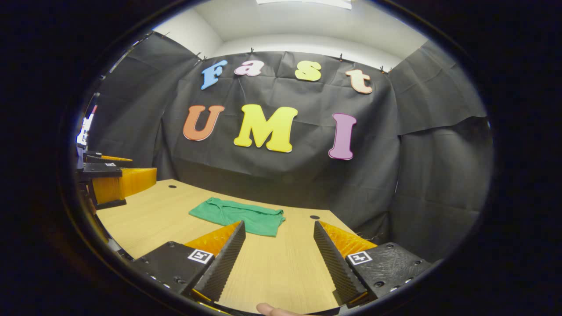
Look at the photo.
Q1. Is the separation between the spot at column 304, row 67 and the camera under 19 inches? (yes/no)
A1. no

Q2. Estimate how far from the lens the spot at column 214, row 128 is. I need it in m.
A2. 0.809 metres

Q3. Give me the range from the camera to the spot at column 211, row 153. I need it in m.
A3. 0.790 metres

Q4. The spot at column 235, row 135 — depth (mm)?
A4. 802 millimetres

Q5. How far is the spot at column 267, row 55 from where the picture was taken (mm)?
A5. 875 millimetres

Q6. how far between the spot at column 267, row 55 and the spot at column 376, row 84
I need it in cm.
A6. 94.8 centimetres

